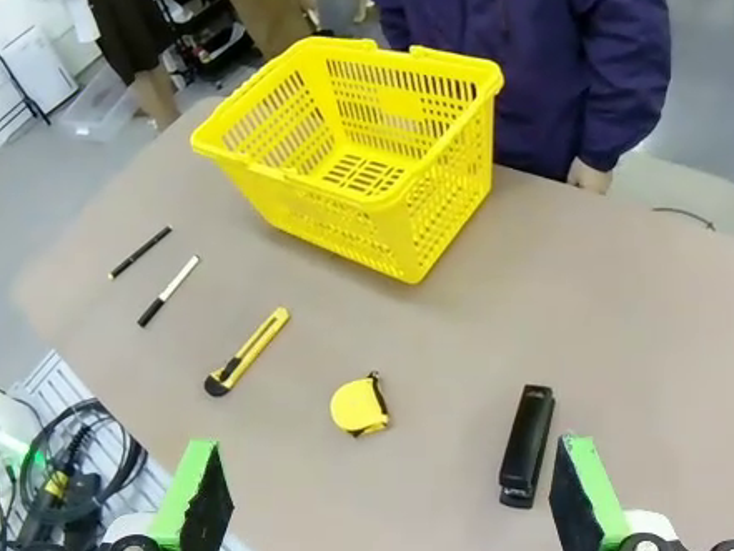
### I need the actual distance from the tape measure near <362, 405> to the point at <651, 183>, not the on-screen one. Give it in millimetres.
About 1667 millimetres.

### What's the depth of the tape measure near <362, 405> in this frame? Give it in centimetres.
It's roughly 63.9 centimetres from the lens.

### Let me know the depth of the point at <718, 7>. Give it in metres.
Estimated at 2.450 metres.

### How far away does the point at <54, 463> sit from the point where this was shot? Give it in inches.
Estimated at 35.1 inches.

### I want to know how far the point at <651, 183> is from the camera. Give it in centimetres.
Depth: 190.6 centimetres.

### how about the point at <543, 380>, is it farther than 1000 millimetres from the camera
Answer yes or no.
No

